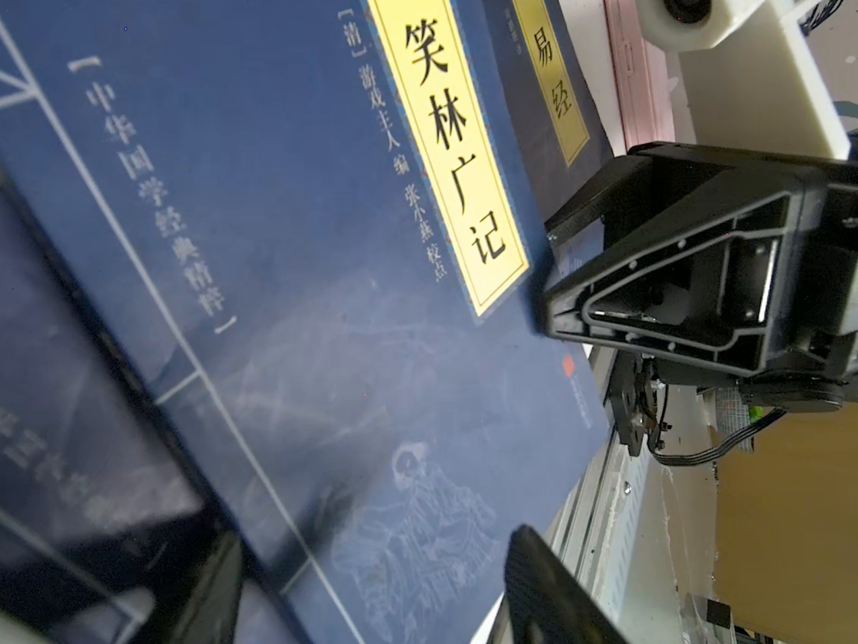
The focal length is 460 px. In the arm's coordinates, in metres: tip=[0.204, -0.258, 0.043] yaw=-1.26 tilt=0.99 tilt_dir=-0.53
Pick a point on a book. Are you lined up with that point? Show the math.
Book: at (227, 91)
Spot straight below the gripper: (305, 528)
Offset right in the image ≈ -0.029 m
Offset up in the image ≈ 0.087 m
Image right, in the arm's axes = (cos(yaw), sin(yaw)) = (cos(-1.26), sin(-1.26)) = (0.306, -0.952)
Image up, in the arm's axes = (-sin(yaw), cos(yaw)) = (0.952, 0.306)
Move = offset right × image right + offset up × image up = -0.029 × (0.306, -0.952) + 0.087 × (0.952, 0.306) = (0.074, 0.054) m
Target = tip + move = (0.204, -0.258) + (0.074, 0.054) = (0.278, -0.204) m
Distance to move = √(0.074² + 0.054²) = 0.092 m
Lined up (within 0.02 m)? 0.092 ≥ 0.02, so no
